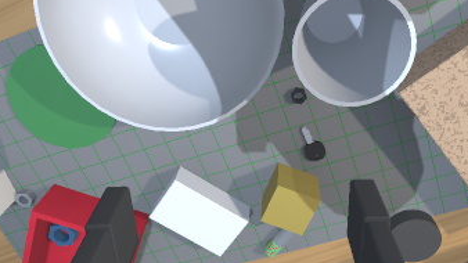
Query: How far off are the gripper fingertips from the coaster at <53, 103>?
Result: About 12 inches.
Query: How far off are the gripper fingertips from the bowl at <158, 3>?
Result: About 10 inches.
Query: How far off are the gripper fingertips from the box at <201, 212>?
Result: About 11 inches.
